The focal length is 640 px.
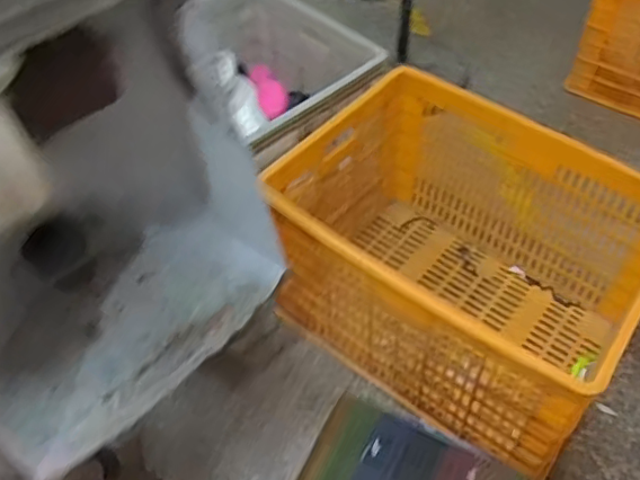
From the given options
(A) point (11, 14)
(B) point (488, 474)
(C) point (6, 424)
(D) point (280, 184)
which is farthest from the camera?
(D) point (280, 184)

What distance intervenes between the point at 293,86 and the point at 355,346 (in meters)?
0.756

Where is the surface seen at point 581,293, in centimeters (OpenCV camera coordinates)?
(59.5, 12.2, 139.7)

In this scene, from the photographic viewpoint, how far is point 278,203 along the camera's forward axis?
3.510 ft

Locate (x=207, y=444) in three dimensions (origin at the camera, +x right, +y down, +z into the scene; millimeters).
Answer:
(-206, 381, 1244)

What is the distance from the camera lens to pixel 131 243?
3.483 ft

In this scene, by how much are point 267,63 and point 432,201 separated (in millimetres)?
577

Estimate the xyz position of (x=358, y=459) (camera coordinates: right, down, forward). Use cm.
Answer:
(4.6, 25.1, 74.3)

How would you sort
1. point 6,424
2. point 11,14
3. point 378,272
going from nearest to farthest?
point 11,14 → point 6,424 → point 378,272

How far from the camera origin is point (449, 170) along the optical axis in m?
1.448

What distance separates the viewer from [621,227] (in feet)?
4.043

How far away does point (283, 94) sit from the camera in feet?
5.040

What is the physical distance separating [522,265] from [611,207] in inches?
10.81

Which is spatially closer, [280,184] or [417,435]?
[417,435]

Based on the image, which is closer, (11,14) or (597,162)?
(11,14)

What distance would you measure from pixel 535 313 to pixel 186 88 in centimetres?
93.8

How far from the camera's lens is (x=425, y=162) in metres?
1.470

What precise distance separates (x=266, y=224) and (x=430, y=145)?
1.928 feet

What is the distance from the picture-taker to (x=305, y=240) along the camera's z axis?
1.112 m

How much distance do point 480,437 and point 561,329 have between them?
14.14 inches

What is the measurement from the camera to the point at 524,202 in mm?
1379

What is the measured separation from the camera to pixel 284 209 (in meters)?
1.070

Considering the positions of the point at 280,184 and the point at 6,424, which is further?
the point at 280,184
